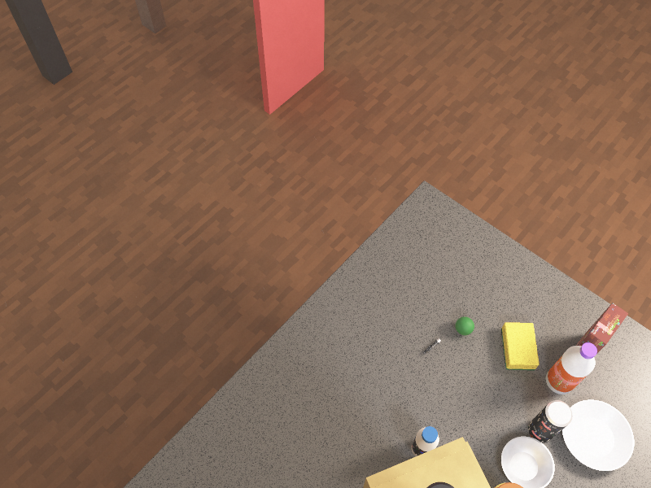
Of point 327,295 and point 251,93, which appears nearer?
point 327,295

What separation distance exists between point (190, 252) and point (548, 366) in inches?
53.26

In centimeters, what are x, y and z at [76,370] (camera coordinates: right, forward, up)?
(-80.9, 214.6, -41.2)

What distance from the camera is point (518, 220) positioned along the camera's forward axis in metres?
2.458

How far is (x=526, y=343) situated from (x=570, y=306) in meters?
0.176

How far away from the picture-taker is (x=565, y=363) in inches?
53.20

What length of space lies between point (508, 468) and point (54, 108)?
7.423 feet

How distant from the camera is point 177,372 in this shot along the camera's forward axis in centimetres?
214.5

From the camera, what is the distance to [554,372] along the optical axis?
4.637 ft

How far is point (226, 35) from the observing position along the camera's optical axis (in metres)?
2.947

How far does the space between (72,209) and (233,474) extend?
1.470m

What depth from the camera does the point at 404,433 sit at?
1404 millimetres

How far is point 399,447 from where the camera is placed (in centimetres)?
138.9

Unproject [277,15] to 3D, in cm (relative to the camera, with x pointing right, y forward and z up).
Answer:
(-17.0, 235.2, 81.4)

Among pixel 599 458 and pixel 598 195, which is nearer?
pixel 599 458

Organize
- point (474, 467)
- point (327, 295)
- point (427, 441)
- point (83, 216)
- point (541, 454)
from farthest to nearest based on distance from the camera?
point (83, 216) > point (327, 295) > point (541, 454) > point (427, 441) > point (474, 467)

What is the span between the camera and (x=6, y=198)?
2487mm
